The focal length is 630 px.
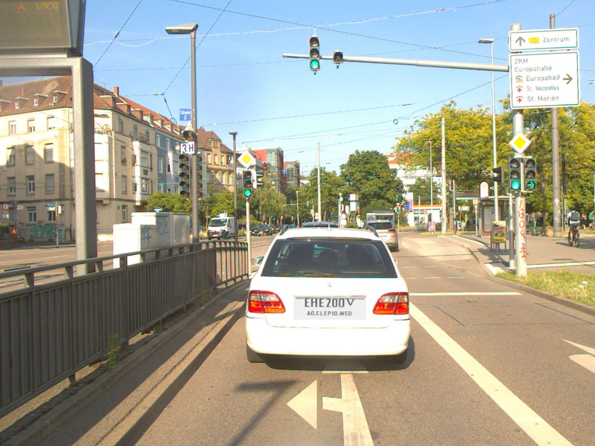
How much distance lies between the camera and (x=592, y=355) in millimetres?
7316

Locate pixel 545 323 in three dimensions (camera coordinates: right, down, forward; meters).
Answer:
(3.84, 1.49, 9.62)

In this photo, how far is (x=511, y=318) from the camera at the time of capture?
1007 cm

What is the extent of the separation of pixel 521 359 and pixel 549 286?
7.14m

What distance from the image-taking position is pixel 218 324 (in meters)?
9.03

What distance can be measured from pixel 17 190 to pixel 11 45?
249ft

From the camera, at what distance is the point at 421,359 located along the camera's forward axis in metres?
6.74

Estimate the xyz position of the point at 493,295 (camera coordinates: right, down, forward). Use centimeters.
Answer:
(418, 148, 1327)

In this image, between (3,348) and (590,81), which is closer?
(3,348)

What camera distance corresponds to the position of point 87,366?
536cm

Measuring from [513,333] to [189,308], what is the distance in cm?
486

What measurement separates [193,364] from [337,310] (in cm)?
172

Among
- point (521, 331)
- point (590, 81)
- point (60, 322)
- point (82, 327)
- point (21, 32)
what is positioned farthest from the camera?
point (590, 81)

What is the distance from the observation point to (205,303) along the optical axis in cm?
1049

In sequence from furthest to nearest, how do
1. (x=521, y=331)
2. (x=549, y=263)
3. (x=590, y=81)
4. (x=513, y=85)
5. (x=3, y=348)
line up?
(x=590, y=81), (x=549, y=263), (x=513, y=85), (x=521, y=331), (x=3, y=348)

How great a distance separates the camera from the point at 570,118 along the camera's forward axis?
45744mm

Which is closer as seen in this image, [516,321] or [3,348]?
[3,348]

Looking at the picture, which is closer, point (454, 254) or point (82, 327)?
point (82, 327)

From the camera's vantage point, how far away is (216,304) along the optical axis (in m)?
10.9

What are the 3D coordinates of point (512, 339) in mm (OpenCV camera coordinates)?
(2891, 1502, 8358)

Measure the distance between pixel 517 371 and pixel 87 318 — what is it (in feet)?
14.1

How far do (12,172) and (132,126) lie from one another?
48.4 ft

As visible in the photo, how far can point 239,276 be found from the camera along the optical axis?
15837 mm
